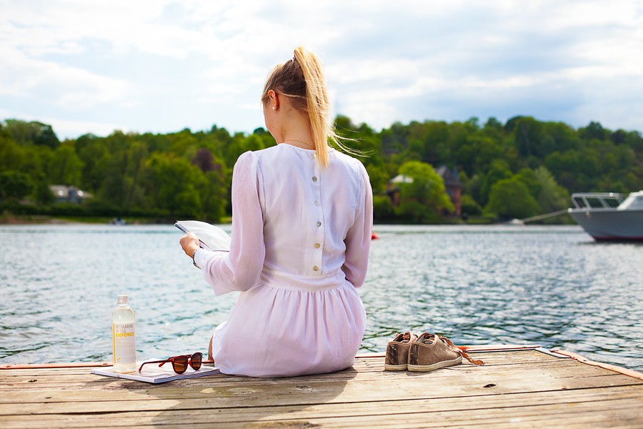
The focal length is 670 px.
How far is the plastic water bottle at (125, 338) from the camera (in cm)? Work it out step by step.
Edges: (122, 294), (125, 373)
True size across the view ≈ 39.9 cm
Apparent size = √((125 - 122)² + (373 - 294)²) = 79 px
Depth = focal length · true size / apparent size = 670 · 39.9 / 79 = 338.4 cm
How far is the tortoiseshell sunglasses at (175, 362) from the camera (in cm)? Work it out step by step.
Edges: (138, 372), (202, 361)
True size across the view ≈ 31.8 cm
Apparent size = √((202 - 138)² + (372 - 361)²) = 65 px
Depth = focal length · true size / apparent size = 670 · 31.8 / 65 = 327.8 cm
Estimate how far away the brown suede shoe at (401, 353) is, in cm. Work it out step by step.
Edges: (405, 331), (393, 371)
True size across the view ≈ 21.7 cm
Apparent size = √((405 - 393)² + (371 - 331)²) = 42 px
Depth = focal length · true size / apparent size = 670 · 21.7 / 42 = 346.2 cm
